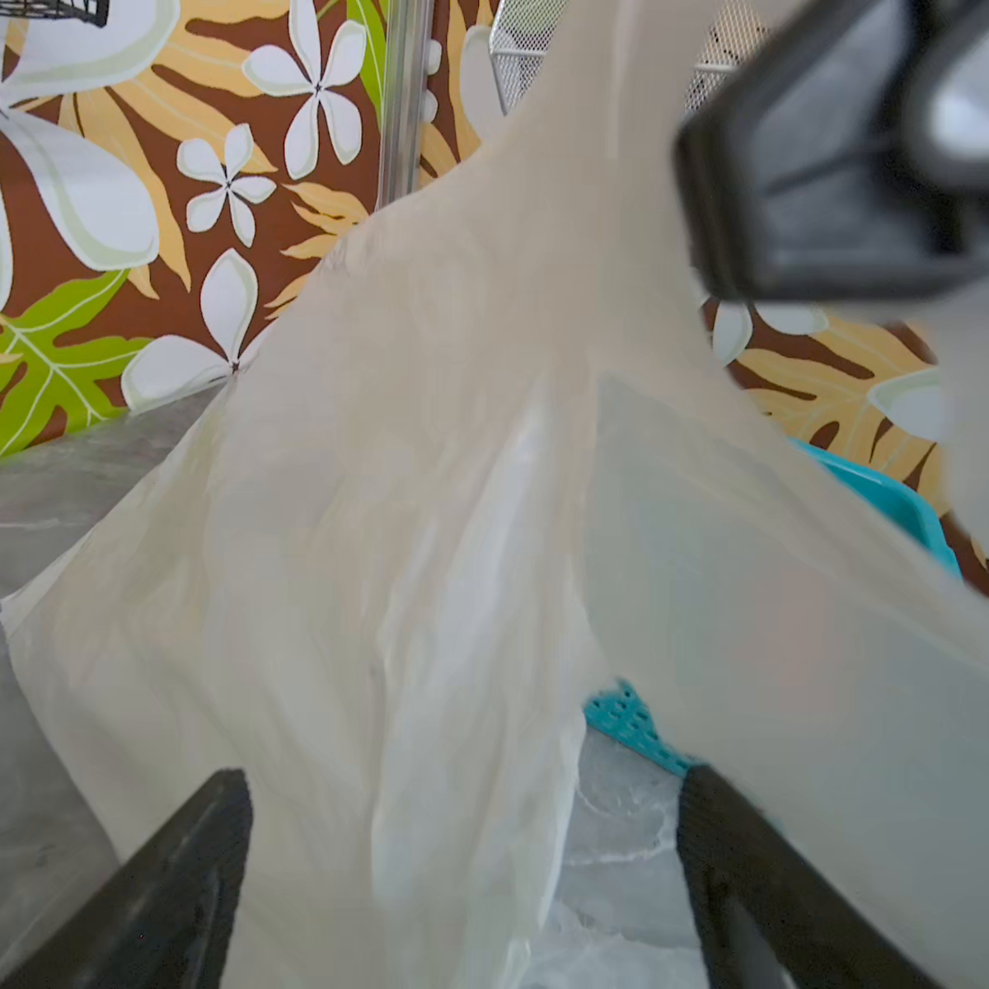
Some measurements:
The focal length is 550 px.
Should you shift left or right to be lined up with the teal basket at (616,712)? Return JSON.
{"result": "right"}
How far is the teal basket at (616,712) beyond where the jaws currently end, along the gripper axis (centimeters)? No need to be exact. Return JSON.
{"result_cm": 16}
